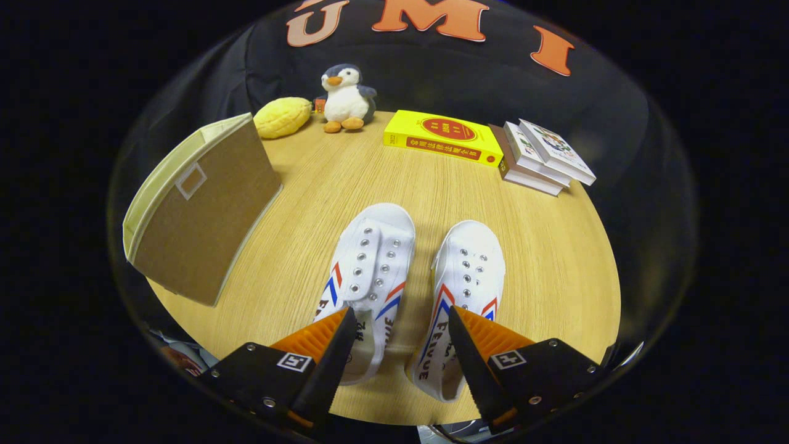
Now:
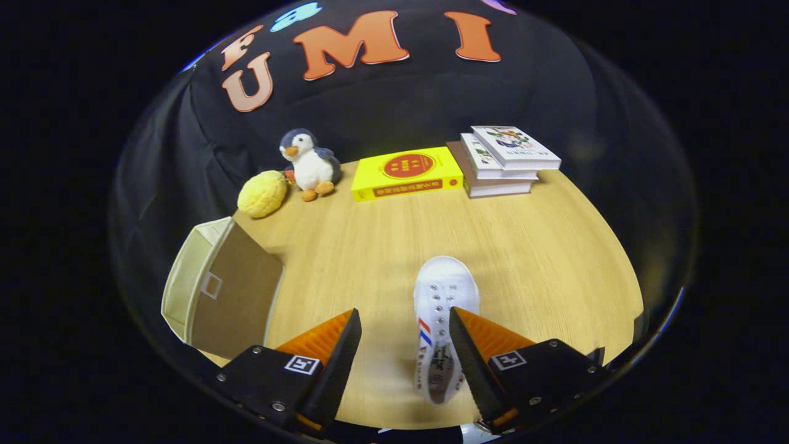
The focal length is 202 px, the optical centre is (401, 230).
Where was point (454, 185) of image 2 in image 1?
[490, 162]
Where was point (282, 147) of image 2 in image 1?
[326, 75]
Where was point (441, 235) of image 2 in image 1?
[470, 202]
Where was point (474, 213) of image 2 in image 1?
[505, 194]
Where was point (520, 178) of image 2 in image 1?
[555, 179]
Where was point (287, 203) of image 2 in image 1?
[304, 130]
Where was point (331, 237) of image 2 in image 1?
[347, 172]
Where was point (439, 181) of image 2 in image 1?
[477, 152]
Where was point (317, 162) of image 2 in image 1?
[356, 97]
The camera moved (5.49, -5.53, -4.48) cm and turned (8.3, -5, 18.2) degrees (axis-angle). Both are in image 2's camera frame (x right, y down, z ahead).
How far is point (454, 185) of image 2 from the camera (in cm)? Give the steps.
Same point in image 1: (490, 162)
Lens distortion: too large to triangulate
Depth by eye: about 44.9 cm
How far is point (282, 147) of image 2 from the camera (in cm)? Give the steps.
Same point in image 1: (326, 75)
Lens distortion: too large to triangulate
Depth by eye: about 44.2 cm
